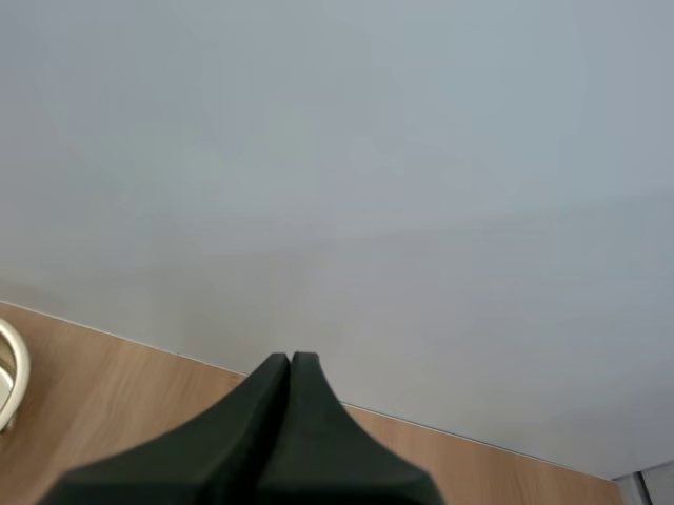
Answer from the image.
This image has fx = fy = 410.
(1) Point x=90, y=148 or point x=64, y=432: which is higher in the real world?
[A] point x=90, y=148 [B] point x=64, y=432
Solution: [A] point x=90, y=148
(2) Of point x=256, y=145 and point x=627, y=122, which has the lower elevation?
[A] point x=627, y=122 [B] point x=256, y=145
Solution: [B] point x=256, y=145
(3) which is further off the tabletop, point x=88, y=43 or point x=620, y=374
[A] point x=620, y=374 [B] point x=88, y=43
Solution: [B] point x=88, y=43
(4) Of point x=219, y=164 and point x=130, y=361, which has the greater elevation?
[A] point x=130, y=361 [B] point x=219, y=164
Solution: [B] point x=219, y=164
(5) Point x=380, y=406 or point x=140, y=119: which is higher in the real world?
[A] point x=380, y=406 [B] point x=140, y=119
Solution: [B] point x=140, y=119
